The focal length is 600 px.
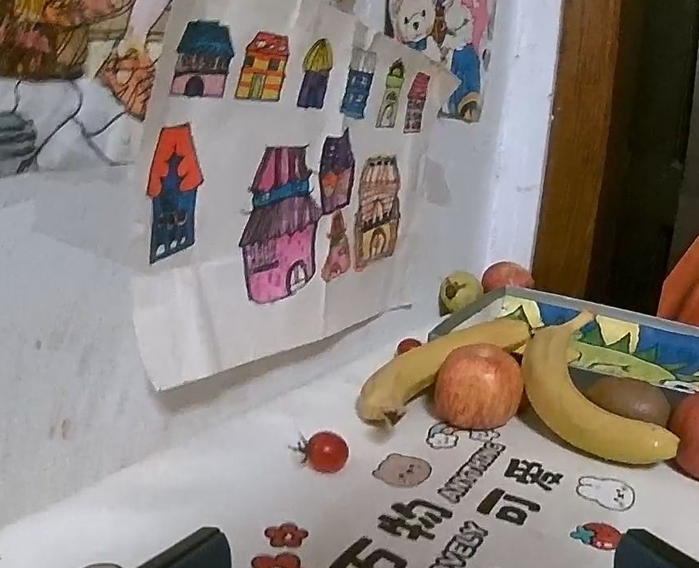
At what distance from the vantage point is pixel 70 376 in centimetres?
30.5

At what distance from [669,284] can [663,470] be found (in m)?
0.633

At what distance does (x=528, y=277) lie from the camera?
29.51 inches

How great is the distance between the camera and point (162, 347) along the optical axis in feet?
1.137

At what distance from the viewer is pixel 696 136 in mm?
841

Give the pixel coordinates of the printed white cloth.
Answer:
[176, 523]

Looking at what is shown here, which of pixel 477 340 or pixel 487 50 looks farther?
pixel 487 50

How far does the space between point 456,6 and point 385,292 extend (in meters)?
0.330

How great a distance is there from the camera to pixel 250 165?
1.312 ft

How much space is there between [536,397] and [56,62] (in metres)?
0.381

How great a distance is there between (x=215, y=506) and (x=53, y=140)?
0.702 feet

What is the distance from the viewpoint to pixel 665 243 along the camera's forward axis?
2.950ft

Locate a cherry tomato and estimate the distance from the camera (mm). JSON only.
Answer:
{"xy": [326, 450], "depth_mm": 351}

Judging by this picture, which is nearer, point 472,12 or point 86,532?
point 86,532

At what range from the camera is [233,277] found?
0.405m

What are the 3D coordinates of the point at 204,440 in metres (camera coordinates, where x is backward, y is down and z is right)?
(-0.381, 0.101, -0.098)

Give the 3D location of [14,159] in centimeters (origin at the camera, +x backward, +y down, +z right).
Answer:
(-25.6, -6.6, -16.3)

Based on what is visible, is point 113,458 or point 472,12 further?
point 472,12

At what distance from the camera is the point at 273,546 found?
0.280 metres

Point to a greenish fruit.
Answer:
(457, 290)
